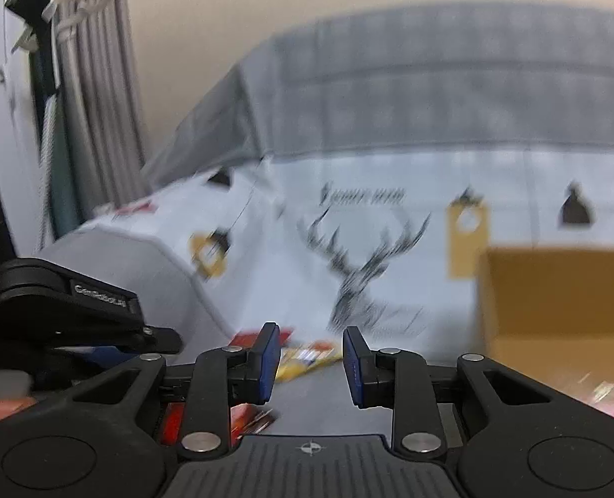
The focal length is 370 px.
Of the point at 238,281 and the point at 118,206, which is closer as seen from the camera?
the point at 238,281

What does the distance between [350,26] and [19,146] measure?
91.6 centimetres

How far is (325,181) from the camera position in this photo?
0.574 m

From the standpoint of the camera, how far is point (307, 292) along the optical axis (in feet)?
1.694

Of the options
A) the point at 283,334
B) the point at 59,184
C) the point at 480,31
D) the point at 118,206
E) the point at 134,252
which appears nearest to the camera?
the point at 134,252

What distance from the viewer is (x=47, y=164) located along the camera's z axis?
1.954 feet

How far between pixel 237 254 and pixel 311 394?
8.68 inches

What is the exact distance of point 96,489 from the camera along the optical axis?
4.0 cm

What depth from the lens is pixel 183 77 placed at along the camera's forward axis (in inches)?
33.49

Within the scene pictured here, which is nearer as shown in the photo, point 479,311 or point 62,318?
point 62,318

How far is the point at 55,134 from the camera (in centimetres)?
65.0

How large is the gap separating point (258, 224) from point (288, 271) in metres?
0.084

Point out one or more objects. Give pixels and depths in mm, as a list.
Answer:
- yellow packet (301, 360): 383 mm
- red pack (251, 415): 321 mm
- open cardboard box (590, 310): 295 mm
- deer-print sheet (365, 262): 518 mm

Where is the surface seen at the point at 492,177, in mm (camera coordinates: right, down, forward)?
(268, -103, 484)

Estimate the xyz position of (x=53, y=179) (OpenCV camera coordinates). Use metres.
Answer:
(-0.562, -0.152, 0.679)

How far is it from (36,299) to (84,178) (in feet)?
2.320

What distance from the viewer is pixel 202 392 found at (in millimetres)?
73

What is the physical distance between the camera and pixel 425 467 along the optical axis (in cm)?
4.9
